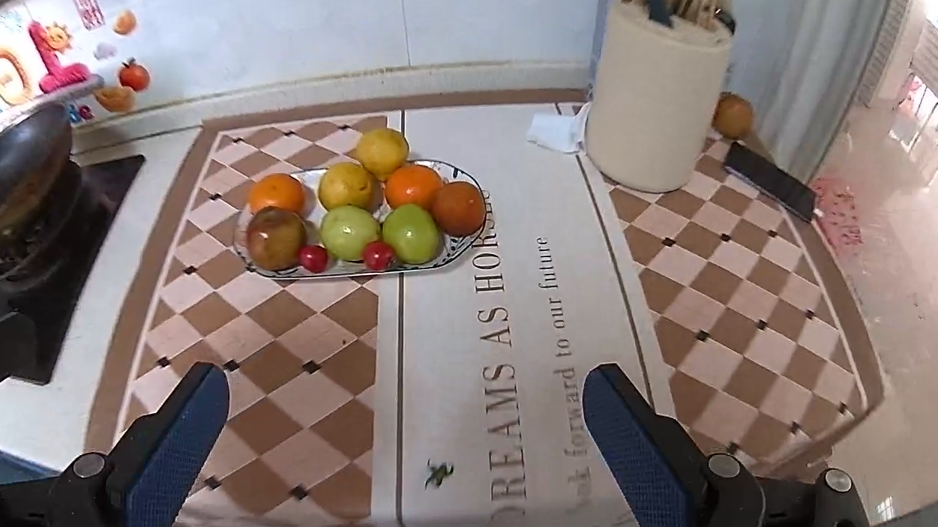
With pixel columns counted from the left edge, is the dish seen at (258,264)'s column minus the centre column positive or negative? Negative
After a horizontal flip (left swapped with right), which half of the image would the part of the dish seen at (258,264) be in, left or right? Right
